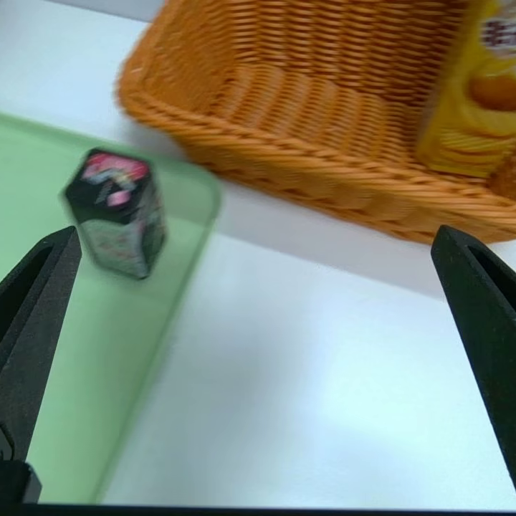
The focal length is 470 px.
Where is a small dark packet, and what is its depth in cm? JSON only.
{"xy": [113, 190], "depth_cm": 25.3}
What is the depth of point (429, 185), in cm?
24.9
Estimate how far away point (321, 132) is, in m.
0.37
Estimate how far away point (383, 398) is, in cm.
28.0
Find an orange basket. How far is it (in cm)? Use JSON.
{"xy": [285, 84], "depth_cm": 39.9}
